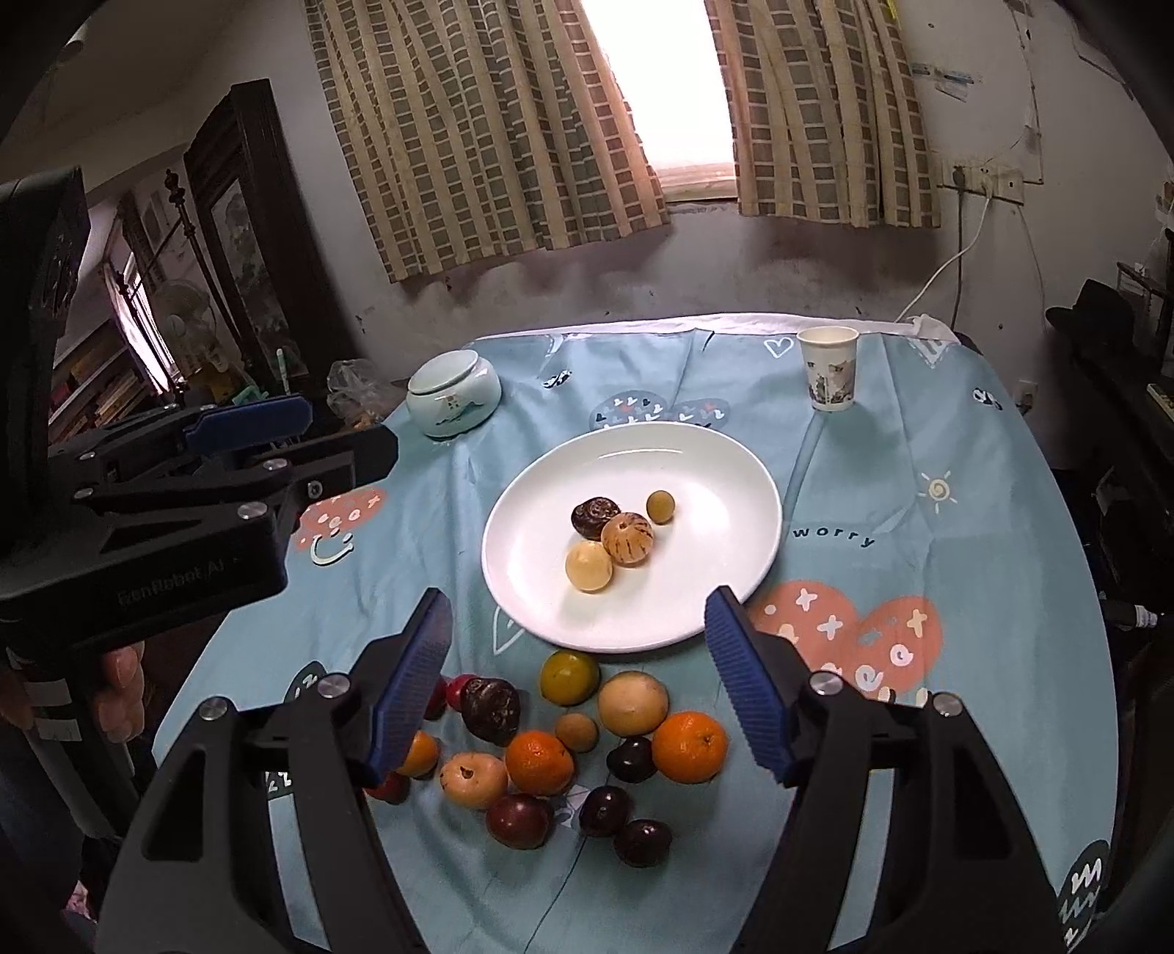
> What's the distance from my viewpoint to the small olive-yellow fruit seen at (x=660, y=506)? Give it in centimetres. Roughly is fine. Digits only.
38
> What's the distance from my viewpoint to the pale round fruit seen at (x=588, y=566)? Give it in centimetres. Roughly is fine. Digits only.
34
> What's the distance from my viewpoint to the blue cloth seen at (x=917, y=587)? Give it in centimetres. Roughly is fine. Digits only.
27
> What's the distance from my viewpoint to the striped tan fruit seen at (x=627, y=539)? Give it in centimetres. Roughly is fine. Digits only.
35
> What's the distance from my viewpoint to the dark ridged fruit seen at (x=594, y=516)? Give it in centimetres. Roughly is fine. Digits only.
39
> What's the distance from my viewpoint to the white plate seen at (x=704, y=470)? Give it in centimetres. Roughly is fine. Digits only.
42
